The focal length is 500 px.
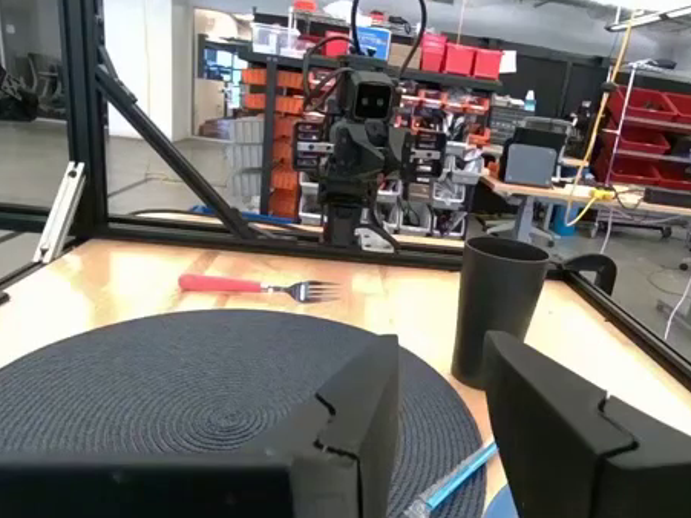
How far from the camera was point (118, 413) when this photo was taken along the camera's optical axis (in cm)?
37.2

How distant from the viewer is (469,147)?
2.248m

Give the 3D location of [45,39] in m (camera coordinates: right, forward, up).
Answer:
(-2.798, 4.920, 2.061)

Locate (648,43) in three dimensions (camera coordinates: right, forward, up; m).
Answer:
(2.944, 4.559, 2.094)

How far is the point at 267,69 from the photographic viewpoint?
2.557 m

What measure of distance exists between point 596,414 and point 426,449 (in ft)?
1.028

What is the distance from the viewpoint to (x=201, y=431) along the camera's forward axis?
1.178 ft

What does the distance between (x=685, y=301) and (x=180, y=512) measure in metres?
3.379

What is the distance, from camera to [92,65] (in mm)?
672

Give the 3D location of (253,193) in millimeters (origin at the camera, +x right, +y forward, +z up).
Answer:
(-519, 2918, 373)

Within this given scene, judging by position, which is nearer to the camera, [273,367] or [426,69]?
[273,367]

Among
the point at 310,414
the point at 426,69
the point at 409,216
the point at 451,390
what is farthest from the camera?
the point at 409,216

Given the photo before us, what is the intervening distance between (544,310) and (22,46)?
18.891 ft

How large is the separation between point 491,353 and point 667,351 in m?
0.540

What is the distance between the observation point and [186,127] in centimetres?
531.9

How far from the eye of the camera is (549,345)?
542 millimetres

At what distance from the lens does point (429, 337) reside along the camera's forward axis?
53.6cm

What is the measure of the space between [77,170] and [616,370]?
0.721 m

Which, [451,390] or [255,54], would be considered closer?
[451,390]

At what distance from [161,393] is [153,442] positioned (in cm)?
5.9

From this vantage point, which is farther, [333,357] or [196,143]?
[196,143]

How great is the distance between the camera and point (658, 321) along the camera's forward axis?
9.052ft

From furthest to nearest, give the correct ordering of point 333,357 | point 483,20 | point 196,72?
point 196,72
point 483,20
point 333,357
